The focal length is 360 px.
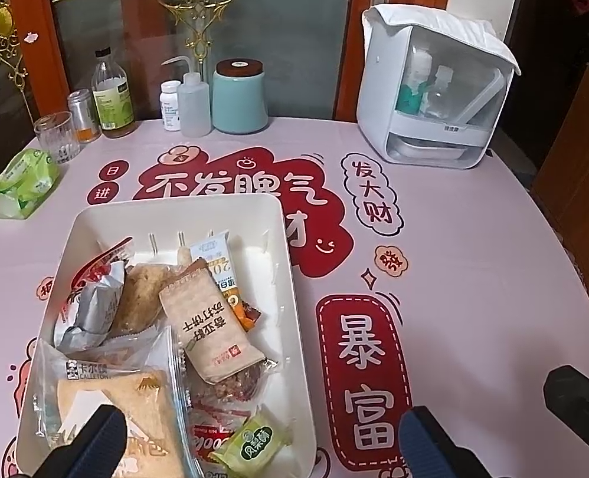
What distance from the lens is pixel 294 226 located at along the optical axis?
51.7cm

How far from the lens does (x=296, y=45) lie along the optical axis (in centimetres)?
69.0

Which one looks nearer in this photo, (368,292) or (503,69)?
(368,292)

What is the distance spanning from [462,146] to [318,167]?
0.981 ft

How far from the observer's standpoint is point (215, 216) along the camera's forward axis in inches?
16.96

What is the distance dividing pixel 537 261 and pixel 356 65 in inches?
20.22

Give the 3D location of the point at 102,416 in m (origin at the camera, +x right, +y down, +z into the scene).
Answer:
(-0.057, 0.051, 0.087)

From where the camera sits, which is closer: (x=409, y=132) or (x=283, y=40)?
(x=409, y=132)

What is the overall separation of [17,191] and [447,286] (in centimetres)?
69.2

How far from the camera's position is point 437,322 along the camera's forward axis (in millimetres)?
425

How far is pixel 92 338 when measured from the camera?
0.931ft

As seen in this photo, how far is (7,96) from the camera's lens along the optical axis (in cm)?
65.2

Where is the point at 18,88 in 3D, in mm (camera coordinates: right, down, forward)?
(-643, -415, 642)

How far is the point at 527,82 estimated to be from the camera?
238.4 centimetres

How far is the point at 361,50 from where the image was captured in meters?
0.673

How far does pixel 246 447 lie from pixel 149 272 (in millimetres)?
218

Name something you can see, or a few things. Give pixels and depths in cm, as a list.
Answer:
- green-label bottle (112, 101): 61.1 cm
- squeeze bottle (193, 104): 63.6 cm
- small green packet (255, 443): 27.8 cm
- tan cracker pack (211, 337): 32.4 cm
- bench (468, 243): 53.9 cm
- pale blue jar (241, 96): 63.4 cm

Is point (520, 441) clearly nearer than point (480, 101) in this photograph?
Yes
